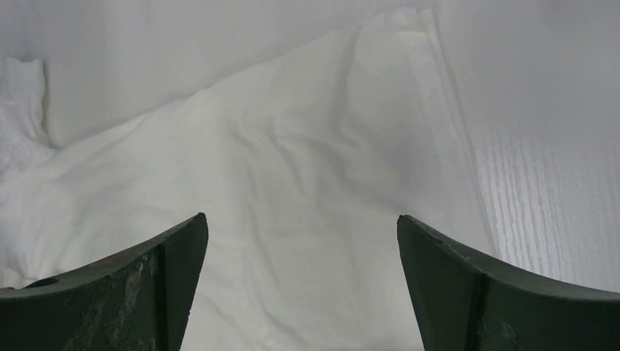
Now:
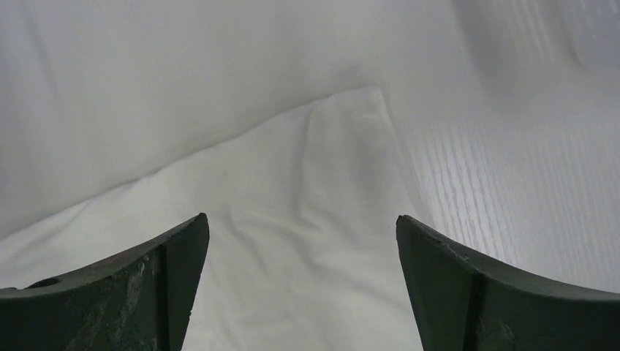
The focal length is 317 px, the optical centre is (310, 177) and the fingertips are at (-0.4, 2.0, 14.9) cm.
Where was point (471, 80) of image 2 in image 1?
out of view
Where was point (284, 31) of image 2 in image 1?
out of view
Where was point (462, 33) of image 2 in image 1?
out of view
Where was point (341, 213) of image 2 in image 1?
[379, 129]
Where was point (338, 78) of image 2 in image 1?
out of view
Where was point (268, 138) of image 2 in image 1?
[316, 55]
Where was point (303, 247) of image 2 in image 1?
[340, 162]
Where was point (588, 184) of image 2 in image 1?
out of view
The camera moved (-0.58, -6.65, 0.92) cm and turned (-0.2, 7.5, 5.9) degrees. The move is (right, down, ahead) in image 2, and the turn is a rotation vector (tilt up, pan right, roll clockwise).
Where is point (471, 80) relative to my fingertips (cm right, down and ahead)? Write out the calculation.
In image 1: out of view, so can't triangulate
Estimated depth ≈ 20.8 cm
Right of the camera ≈ 10.7 cm
Down from the camera ≈ -6.5 cm
From the fingertips = (right, down, depth) − fingertips = (10.7, -6.5, 20.8) − (-0.4, 2.0, 14.9) = (11.1, -8.5, 5.9) cm
Is that point where the fingertips would close? no
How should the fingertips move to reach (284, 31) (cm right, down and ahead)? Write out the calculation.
In image 1: out of view, so can't triangulate
Estimated depth ≈ 23.0 cm
Right of the camera = (x − centre x) × depth ÷ focal length = (284 − 310) × 23.0 ÷ 317 = -1.9 cm
Down from the camera = (y − centre y) × depth ÷ focal length = (31 − 177) × 23.0 ÷ 317 = -10.6 cm
From the fingertips = (right, down, depth) − fingertips = (-1.9, -10.6, 23.0) − (-0.4, 2.0, 14.9) = (-1.5, -12.6, 8.1) cm
Is that point where the fingertips would close? no
